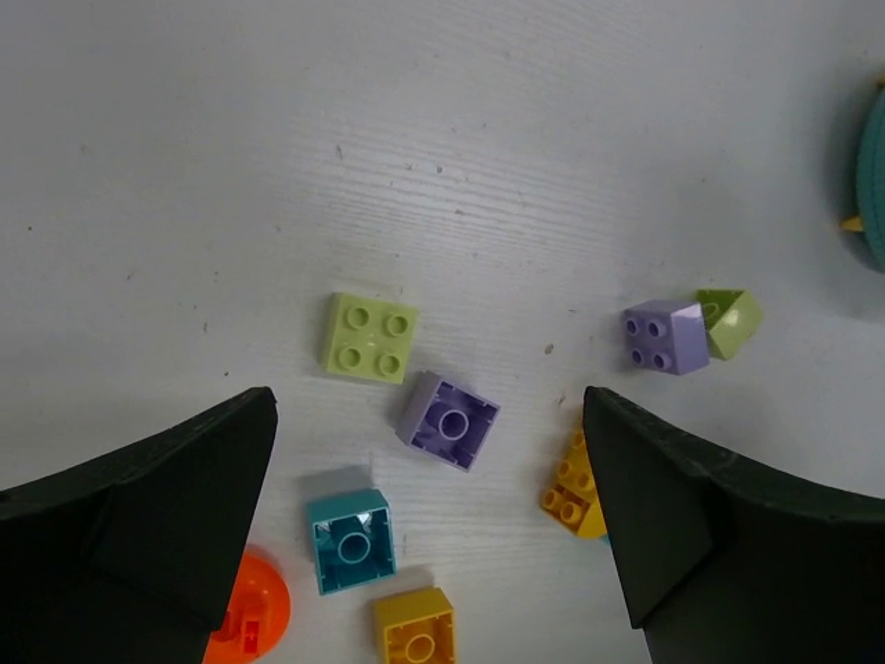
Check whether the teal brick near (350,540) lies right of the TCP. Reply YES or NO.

NO

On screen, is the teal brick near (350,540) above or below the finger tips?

below

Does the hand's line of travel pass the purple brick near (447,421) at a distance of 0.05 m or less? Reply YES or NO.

NO

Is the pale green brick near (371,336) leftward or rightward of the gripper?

left

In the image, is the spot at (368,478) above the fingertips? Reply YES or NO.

NO

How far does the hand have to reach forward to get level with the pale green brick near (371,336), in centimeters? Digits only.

5.3

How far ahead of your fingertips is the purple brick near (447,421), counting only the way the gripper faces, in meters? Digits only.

0.040

